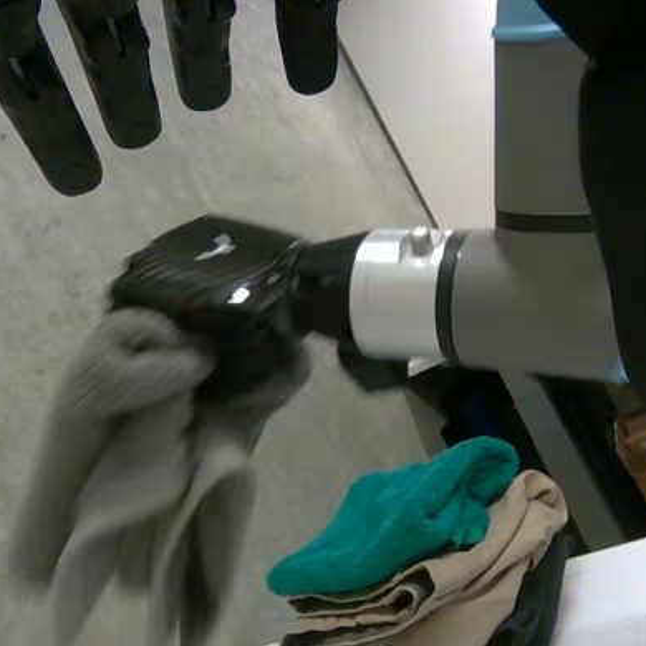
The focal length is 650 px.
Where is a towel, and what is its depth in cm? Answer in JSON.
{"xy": [413, 512], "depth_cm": 51.7}
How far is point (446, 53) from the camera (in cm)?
231.6
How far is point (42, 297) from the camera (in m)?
0.889
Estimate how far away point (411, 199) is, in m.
2.693
